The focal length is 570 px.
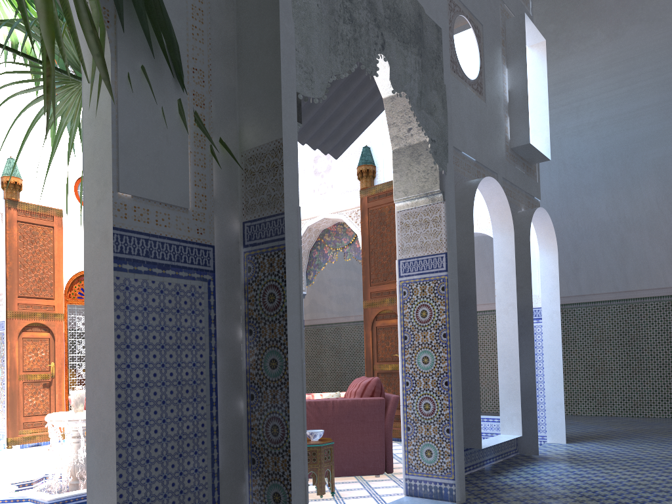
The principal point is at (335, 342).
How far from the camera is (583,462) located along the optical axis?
3725 millimetres

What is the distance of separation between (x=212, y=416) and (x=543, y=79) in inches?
163

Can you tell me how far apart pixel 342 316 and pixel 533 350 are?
198 inches

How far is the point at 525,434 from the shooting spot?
412 centimetres

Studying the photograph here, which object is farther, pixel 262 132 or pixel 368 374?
pixel 368 374

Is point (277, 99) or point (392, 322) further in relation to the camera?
point (392, 322)

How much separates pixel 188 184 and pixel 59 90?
78 centimetres

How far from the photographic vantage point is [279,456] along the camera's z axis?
197cm

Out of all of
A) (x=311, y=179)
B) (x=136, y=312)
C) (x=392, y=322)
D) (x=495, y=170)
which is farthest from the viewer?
(x=311, y=179)

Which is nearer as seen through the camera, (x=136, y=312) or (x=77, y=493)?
(x=136, y=312)

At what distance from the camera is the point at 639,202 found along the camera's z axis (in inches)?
252

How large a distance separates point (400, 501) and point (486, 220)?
310cm

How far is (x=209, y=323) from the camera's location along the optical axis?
76.8 inches

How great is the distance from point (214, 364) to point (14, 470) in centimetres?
348

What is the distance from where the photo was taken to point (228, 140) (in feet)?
6.82

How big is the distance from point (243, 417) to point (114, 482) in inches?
24.9

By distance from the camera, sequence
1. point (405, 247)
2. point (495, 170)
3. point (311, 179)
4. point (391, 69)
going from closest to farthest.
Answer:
point (391, 69), point (405, 247), point (495, 170), point (311, 179)

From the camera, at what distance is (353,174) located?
5.97m

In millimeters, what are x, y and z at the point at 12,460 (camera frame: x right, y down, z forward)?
(-2845, 1032, 5050)

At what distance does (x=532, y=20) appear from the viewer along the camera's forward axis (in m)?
4.82

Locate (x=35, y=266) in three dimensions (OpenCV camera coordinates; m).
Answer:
(-3.13, -0.79, 5.98)

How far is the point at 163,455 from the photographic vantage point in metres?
1.78

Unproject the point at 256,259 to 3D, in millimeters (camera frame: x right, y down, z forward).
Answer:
(-285, -297, 2051)
